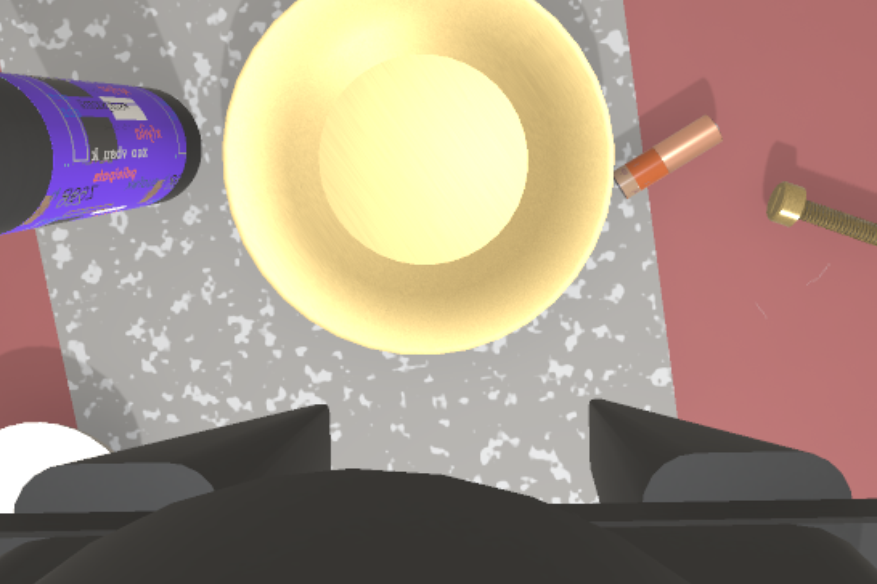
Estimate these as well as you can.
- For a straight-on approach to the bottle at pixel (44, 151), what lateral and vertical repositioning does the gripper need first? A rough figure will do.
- 6 inches left and 3 inches up in the gripper's frame.
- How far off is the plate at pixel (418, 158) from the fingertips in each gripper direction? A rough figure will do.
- 1 inch left, 3 inches up and 7 inches forward from the fingertips.
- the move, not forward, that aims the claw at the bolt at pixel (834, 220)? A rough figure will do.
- That's 6 inches right and 2 inches up.
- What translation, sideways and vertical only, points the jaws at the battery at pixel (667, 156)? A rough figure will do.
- 3 inches right and 3 inches up in the gripper's frame.
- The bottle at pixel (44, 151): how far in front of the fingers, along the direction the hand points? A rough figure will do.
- Close to 3 inches.
